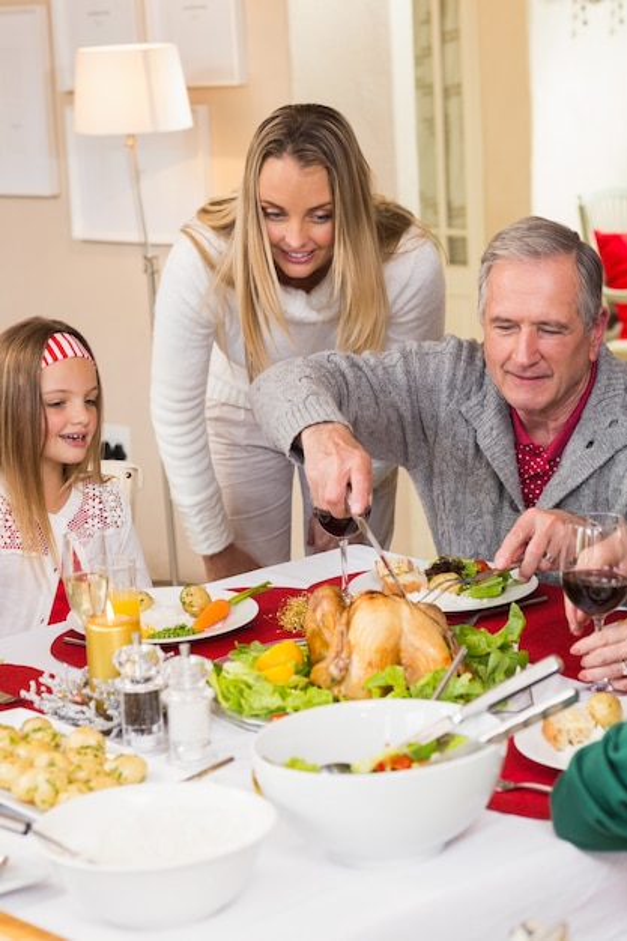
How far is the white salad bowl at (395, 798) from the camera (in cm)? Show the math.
Edges: (252, 768), (501, 768)
Real size across the line of sight ≈ 17.7 cm
Size in the image = 501 - 252 = 249 px
Focal length ≈ 2000 px
Distance from the camera = focal length · real size / size in the image = 2000 · 17.7 / 249 = 142.2 cm
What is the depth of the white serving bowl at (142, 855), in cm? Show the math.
Edges: (38, 829), (274, 823)
Real size across the line of sight ≈ 16.7 cm
Size in the image = √((274 - 38)² + (829 - 823)²) = 236 px
Distance from the camera = focal length · real size / size in the image = 2000 · 16.7 / 236 = 141.5 cm
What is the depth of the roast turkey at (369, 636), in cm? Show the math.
Edges: (307, 644), (452, 644)
Real size across the line of sight ≈ 12.3 cm
Size in the image = 452 - 307 = 145 px
Distance from the camera = focal length · real size / size in the image = 2000 · 12.3 / 145 = 169.7 cm
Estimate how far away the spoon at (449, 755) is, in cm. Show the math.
Edges: (324, 773), (578, 693)
Real size across the line of sight ≈ 19.7 cm
Size in the image = √((578 - 324)² + (773 - 693)²) = 266 px
Distance from the camera = focal length · real size / size in the image = 2000 · 19.7 / 266 = 148.1 cm
